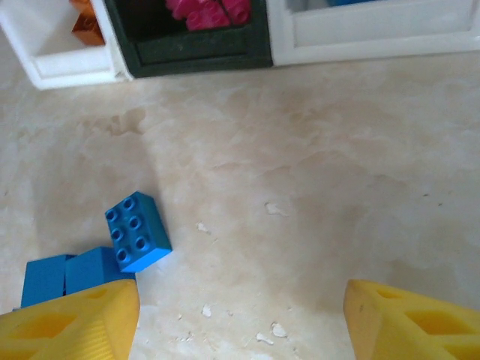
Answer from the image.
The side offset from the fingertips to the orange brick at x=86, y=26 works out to 15.5 cm to the left.
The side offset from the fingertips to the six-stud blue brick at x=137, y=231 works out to 7.1 cm to the left.
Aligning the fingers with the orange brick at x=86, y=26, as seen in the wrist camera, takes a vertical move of 8.7 cm up.
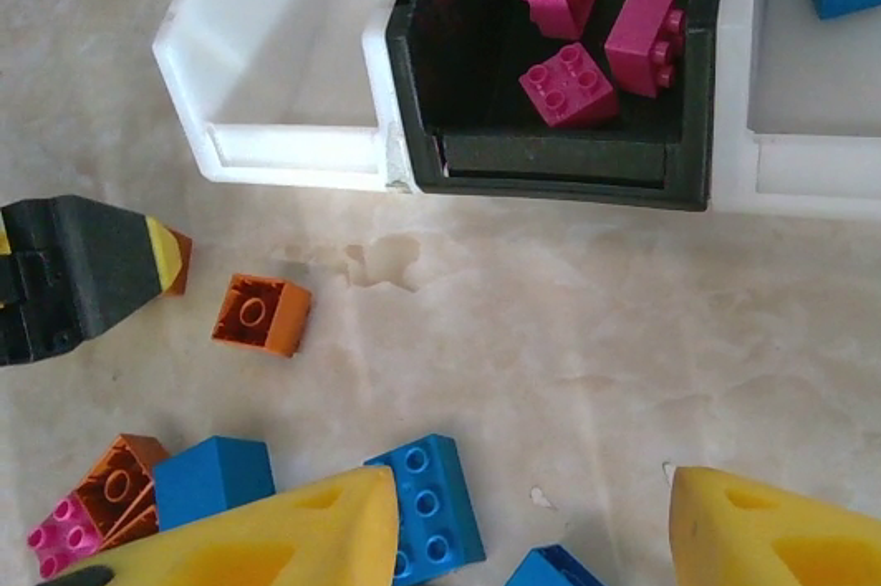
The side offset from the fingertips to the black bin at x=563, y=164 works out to 1.3 cm to the right.
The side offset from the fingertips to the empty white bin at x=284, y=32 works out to 13.3 cm to the left.
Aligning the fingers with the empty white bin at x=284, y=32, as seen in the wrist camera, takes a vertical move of 2.8 cm up.
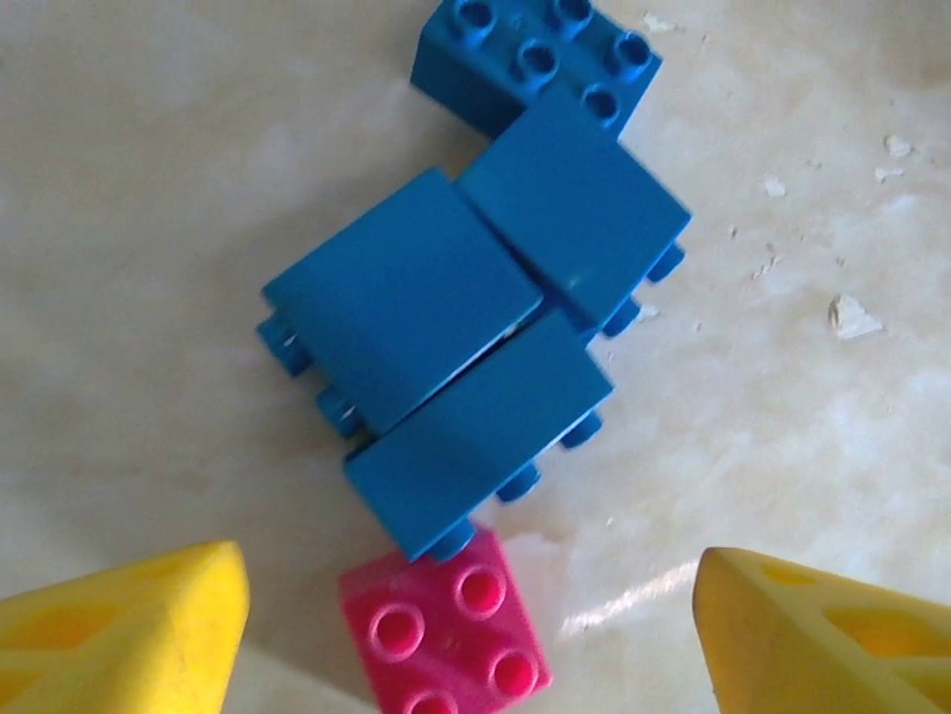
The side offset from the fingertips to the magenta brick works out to 0.5 cm to the left.
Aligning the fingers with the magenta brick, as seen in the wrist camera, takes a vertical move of 1.8 cm down.
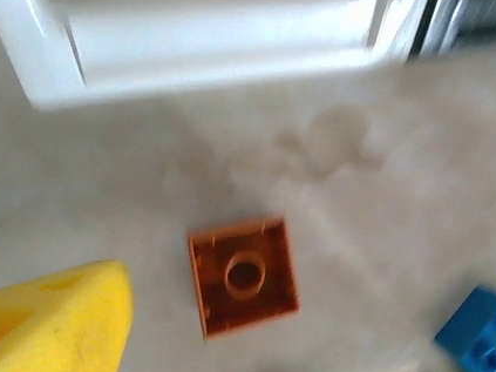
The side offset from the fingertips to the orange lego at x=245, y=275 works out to 2.3 cm to the left.
